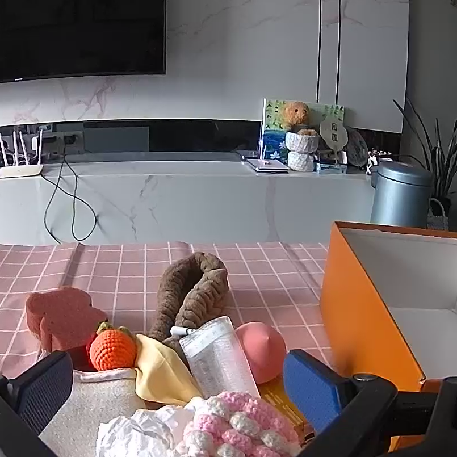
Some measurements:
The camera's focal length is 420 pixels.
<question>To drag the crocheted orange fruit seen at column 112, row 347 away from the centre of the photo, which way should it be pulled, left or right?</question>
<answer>Left.</answer>
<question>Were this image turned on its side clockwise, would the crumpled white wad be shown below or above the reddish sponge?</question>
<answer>Below.</answer>
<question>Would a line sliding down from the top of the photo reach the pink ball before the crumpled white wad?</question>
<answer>Yes.</answer>
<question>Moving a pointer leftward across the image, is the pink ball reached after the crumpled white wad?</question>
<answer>No.</answer>
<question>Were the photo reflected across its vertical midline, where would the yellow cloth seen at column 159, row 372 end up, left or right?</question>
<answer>Right.</answer>
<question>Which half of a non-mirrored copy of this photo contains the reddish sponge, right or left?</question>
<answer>Left.</answer>
